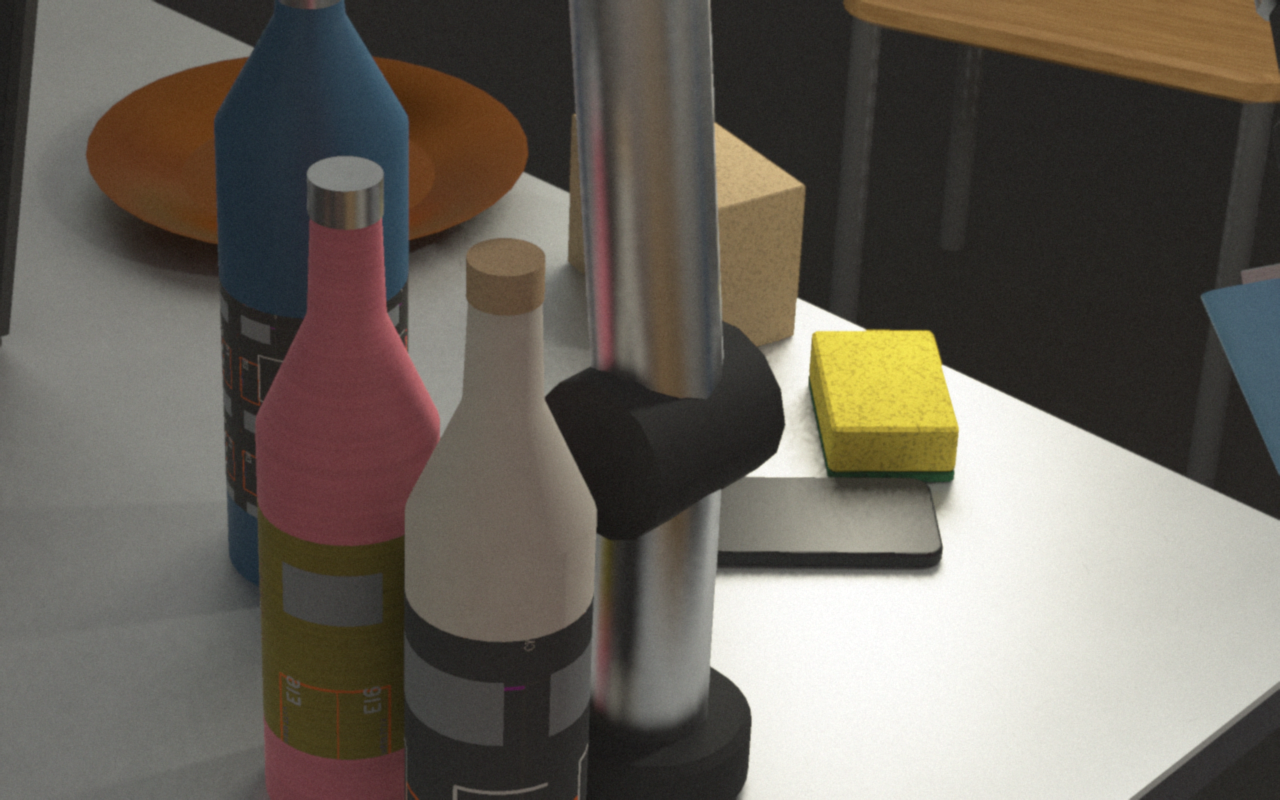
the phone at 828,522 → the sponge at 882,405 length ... 0.3 ft.
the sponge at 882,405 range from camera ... 5.3 ft.
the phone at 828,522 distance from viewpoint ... 5.2 ft.
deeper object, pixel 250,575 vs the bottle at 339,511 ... Pixel 250,575.
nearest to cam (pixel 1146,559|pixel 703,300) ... Pixel 703,300.
